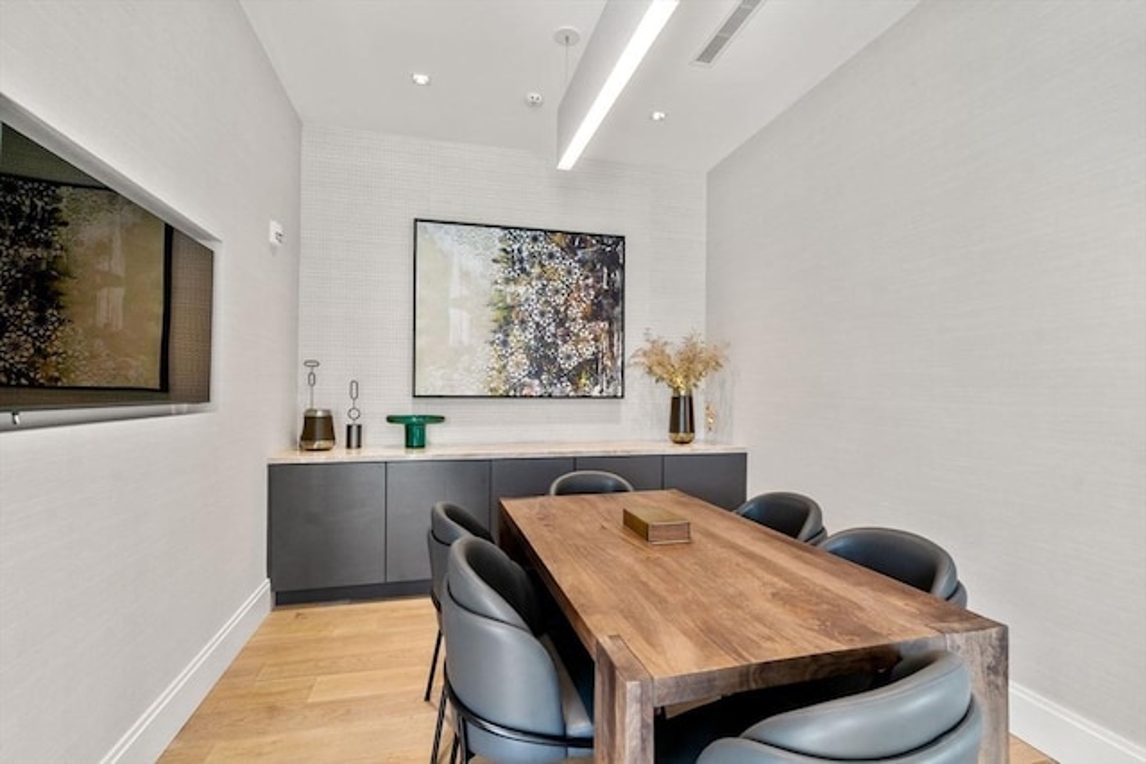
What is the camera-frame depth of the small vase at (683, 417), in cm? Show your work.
Edges: (682, 392), (682, 444)
True span across the line of sight ~ 38.8 cm
Span in the image = 444 - 392 = 52 px
Focal length ~ 540 px
Depth = focal length * true span / span in the image = 540 * 38.8 / 52 = 402.9 cm
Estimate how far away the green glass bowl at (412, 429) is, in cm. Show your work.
Edges: (385, 419), (445, 419)
True span across the line of sight ~ 39.0 cm
Span in the image = 445 - 385 = 60 px
Depth = focal length * true span / span in the image = 540 * 39.0 / 60 = 351.0 cm
